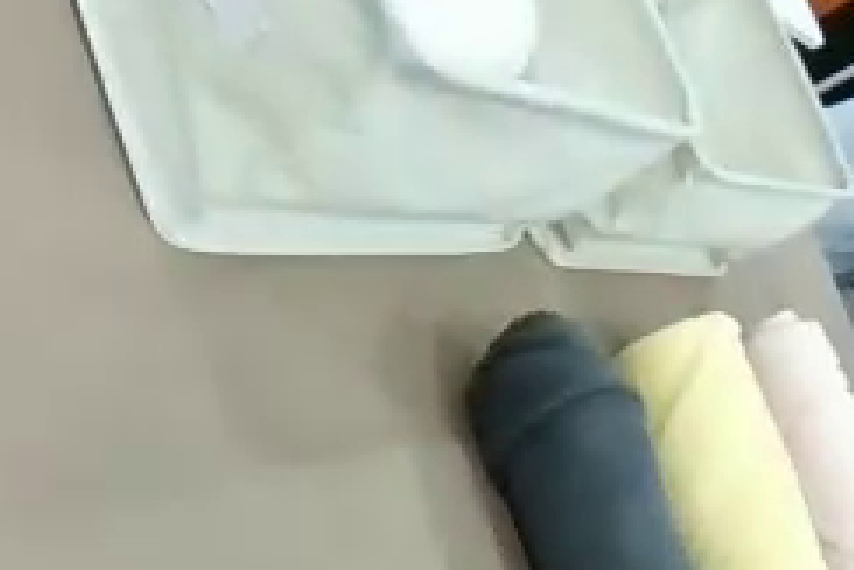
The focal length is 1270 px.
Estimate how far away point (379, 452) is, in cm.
55.8
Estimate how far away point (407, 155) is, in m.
0.499
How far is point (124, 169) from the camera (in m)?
0.509
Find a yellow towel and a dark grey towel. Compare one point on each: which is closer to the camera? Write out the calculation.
Yellow towel: at (729, 473), depth ≈ 68.9 cm
Dark grey towel: at (558, 421), depth ≈ 57.2 cm
Depths: 57.2 < 68.9
Closer: dark grey towel
